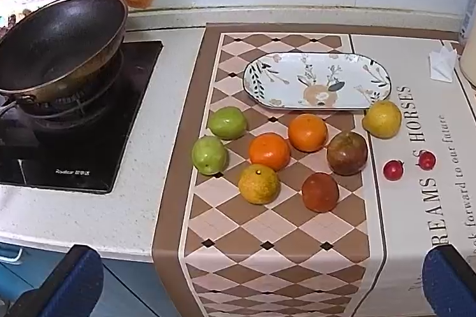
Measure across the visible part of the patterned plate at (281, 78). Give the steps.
True size ≈ 28.2 cm
Opposite edges: (242, 79), (390, 82)
Size in the image = sqrt((390 - 242)^2 + (82 - 79)^2) = 148 px
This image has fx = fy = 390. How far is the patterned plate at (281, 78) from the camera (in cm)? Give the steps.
Distance from the camera = focal length * true size / size in the image = 390 * 28.2 / 148 = 74.3 cm
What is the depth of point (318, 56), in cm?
76.5
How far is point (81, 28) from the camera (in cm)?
75.2
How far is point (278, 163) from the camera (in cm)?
59.7
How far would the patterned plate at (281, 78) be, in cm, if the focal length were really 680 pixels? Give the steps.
Distance from the camera = focal length * true size / size in the image = 680 * 28.2 / 148 = 129.6 cm
